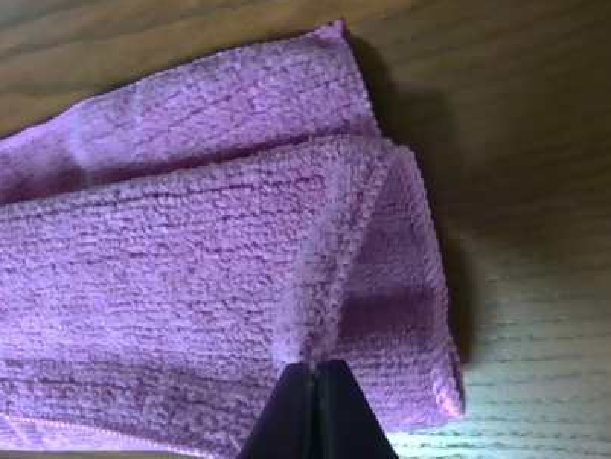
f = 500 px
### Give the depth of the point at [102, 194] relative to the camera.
Around 15.4cm.

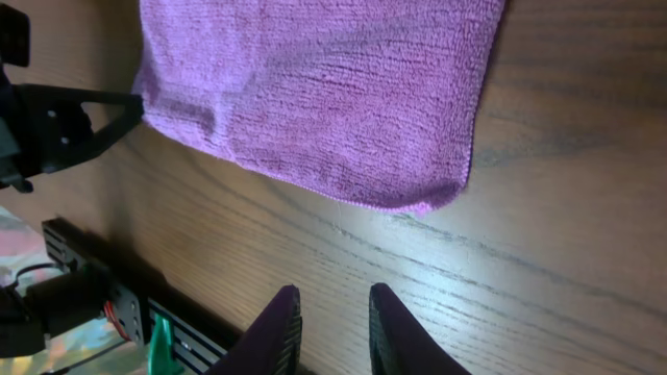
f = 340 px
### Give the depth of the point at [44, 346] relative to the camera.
Around 34.2cm.

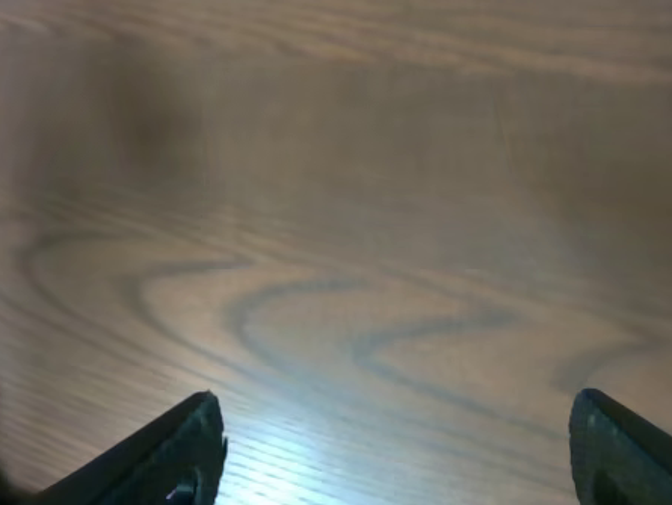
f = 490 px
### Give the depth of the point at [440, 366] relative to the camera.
Around 31.7cm.

